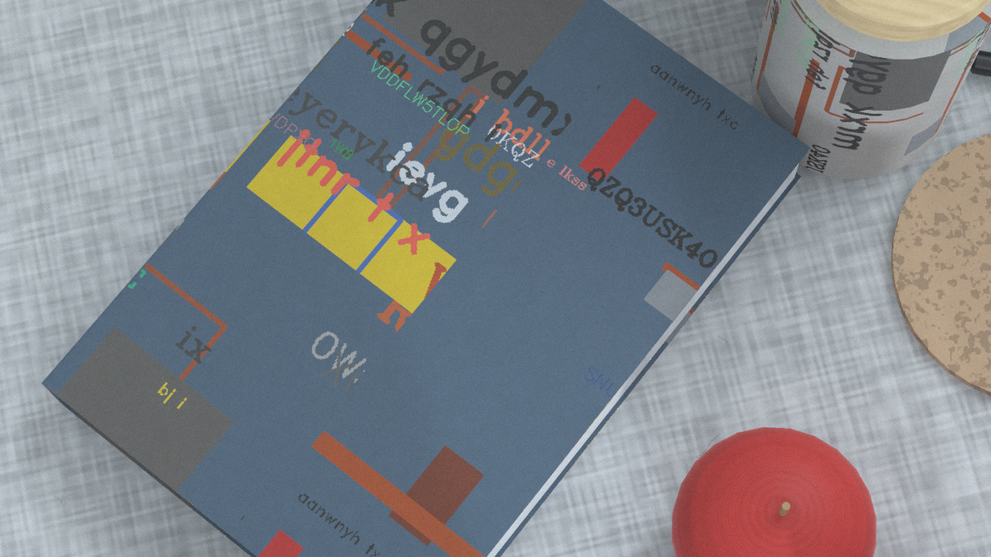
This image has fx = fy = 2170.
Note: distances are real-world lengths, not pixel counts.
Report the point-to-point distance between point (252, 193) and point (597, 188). 12 cm
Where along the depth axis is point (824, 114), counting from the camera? 70 cm
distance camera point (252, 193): 73 cm
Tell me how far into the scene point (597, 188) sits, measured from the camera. 73 cm
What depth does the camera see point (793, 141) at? 73 cm
